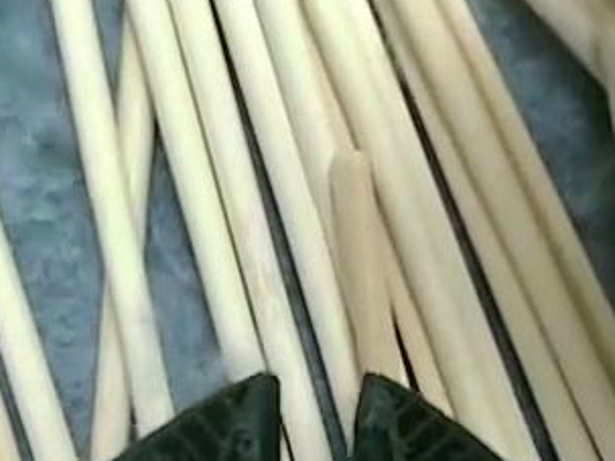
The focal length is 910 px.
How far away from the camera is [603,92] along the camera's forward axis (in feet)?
0.452

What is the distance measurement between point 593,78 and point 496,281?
0.034m

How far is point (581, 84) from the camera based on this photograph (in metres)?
0.138

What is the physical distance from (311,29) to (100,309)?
5.3cm

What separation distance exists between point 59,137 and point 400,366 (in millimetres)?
62

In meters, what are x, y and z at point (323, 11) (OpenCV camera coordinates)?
(0.002, -0.032, 0.133)

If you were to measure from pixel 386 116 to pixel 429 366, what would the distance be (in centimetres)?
3.8

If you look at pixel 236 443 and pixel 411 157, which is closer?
pixel 236 443

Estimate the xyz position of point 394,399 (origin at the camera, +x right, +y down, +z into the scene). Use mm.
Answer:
(11, 22, 118)

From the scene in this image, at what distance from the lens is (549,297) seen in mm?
134

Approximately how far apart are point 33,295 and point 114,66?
0.037 metres

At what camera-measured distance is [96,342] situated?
142 mm

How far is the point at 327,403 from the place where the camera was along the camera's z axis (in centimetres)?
14.0

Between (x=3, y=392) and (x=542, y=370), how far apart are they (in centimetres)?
8.2

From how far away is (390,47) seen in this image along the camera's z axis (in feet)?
0.446

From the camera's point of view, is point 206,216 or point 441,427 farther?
point 206,216

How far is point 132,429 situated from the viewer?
0.142 m

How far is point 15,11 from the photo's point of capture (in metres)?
0.140

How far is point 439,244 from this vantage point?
0.135 metres

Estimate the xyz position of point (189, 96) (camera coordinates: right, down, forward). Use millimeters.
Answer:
(-17, -20, 137)
